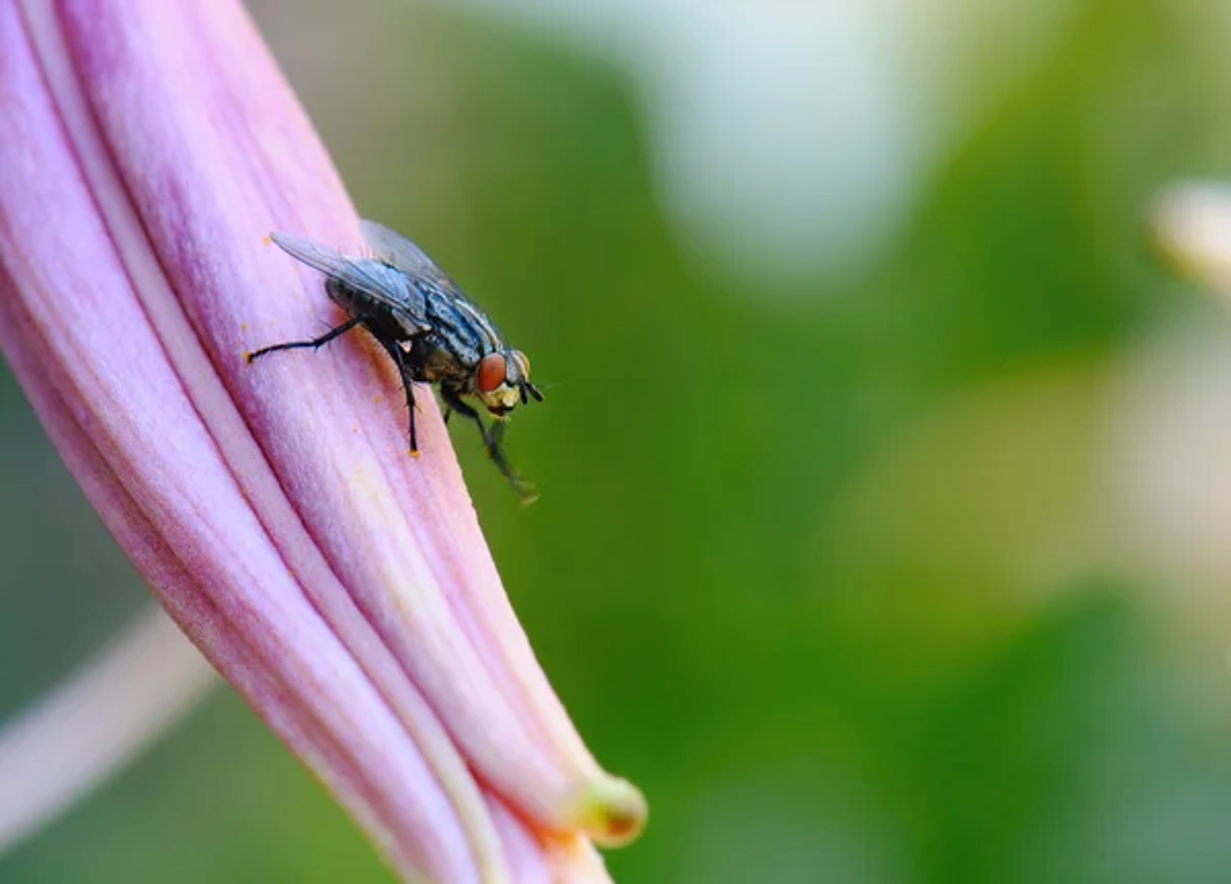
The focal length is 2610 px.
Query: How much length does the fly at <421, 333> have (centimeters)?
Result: About 1.4 cm
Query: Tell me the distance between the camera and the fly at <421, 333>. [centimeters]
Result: About 9.9 cm
